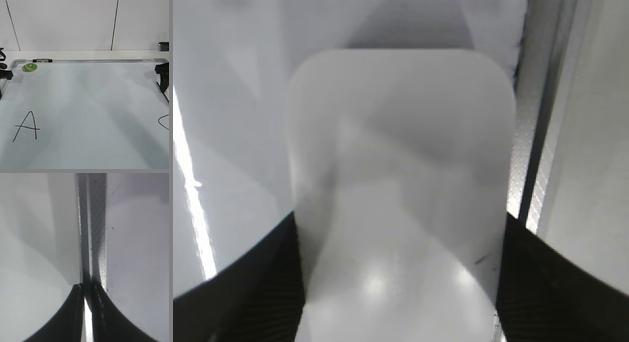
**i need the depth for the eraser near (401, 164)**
approximately 92 millimetres

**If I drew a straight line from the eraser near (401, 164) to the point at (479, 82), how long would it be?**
approximately 29 millimetres

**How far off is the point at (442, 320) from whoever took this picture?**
approximately 107 millimetres

